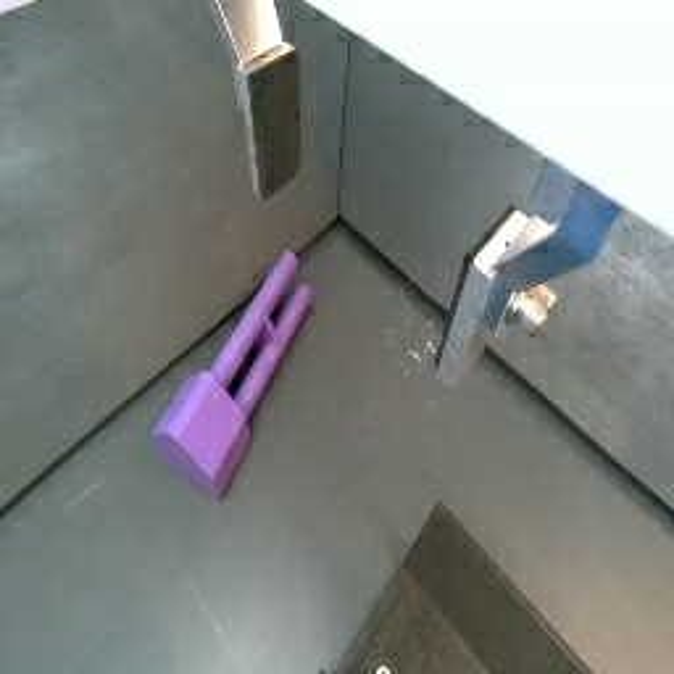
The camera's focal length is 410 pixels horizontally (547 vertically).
In this picture, how far from the camera is the point at 659,498?
A: 1590 mm
B: 287 mm
C: 508 mm
D: 899 mm
B
Distance from camera to the point at 364,322: does it exceed 200 mm?
A: Yes
B: No
A
Is the point at 130,393 set back farther from the camera than the point at 398,298?
A: Yes
B: No
B
How far is the point at 670,246 from where the picture was taken?
A: 277 mm
B: 566 mm
C: 135 mm
D: 66 mm
A
depth from camera for the point at 56,409
A: 153 mm
B: 291 mm
B
please estimate depth for the point at 401,620
A: 388 mm
B: 609 mm
C: 247 mm
C
